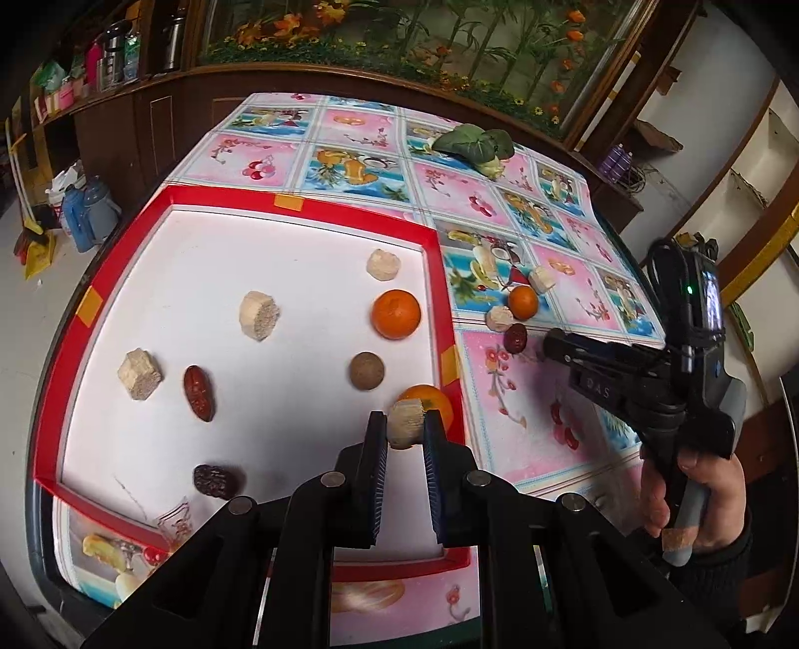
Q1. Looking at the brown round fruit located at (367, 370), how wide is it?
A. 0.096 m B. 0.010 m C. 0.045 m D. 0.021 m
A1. D.

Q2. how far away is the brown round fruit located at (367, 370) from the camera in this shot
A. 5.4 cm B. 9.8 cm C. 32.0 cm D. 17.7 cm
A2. D.

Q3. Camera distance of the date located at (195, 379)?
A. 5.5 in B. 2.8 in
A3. A.

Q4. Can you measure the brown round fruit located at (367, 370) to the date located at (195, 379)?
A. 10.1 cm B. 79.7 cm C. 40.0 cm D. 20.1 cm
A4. A.

